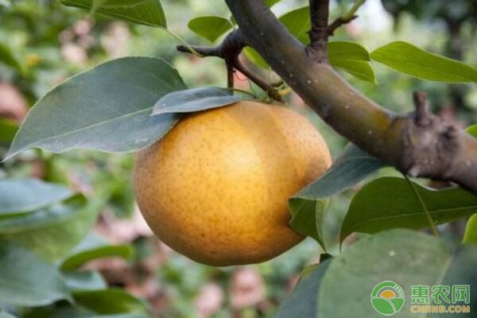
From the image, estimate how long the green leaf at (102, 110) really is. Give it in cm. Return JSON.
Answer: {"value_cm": 9.1}
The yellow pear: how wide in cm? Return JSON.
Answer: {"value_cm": 9.0}
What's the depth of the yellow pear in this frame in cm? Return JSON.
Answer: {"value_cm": 54.3}
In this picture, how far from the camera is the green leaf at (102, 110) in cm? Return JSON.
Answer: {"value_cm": 56.7}
